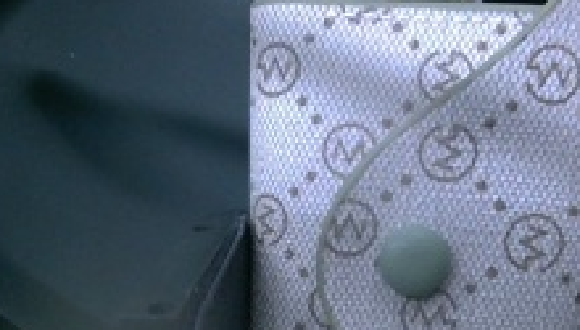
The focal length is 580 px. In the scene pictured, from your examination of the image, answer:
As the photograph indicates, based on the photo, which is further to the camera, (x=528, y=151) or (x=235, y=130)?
(x=235, y=130)

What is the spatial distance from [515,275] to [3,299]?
20.5 cm

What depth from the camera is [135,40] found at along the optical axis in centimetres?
21.6

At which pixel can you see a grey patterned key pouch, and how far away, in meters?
[436, 267], 0.071 meters

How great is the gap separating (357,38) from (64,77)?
0.180 m

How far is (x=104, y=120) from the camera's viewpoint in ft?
0.707

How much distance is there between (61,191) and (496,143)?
0.184m

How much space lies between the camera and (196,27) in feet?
0.666

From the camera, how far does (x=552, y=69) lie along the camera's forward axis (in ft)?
0.224

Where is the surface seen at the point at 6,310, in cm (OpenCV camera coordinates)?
(-10.3, 5.4, 22.0)

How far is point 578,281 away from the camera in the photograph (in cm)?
7.0

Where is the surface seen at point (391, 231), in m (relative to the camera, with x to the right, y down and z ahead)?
(0.013, 0.009, 0.073)

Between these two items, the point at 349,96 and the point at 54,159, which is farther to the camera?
the point at 54,159

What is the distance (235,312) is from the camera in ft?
0.267

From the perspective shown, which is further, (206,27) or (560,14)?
(206,27)

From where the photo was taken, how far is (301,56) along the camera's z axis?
80mm

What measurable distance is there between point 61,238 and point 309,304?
0.521 ft

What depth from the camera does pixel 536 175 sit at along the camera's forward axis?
69 millimetres
